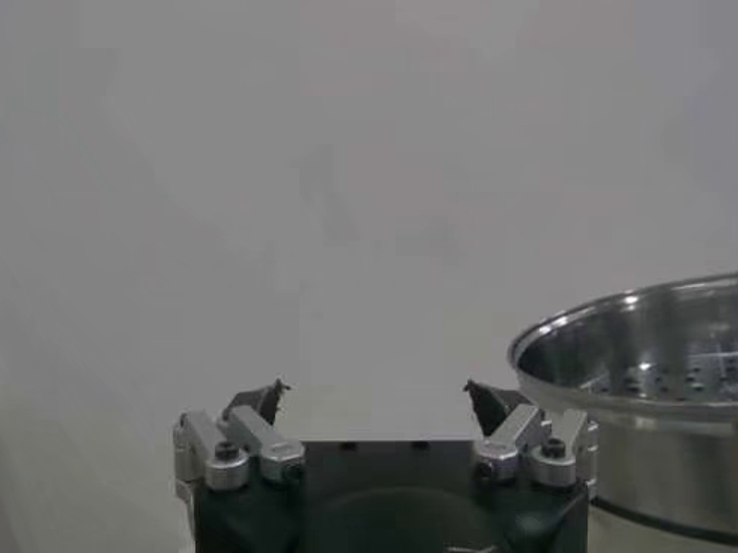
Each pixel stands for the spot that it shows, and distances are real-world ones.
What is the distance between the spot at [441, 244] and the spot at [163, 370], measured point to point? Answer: Approximately 397 mm.
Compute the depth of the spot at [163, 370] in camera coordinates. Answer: About 635 mm.
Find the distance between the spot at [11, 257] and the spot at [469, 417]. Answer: The distance is about 630 mm.
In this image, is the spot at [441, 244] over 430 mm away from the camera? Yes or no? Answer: Yes.
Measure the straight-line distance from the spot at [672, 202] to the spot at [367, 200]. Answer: Best guess: 401 mm.
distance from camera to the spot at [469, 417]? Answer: Its depth is about 669 mm.
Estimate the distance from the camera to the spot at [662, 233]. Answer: I'd say 662 mm.
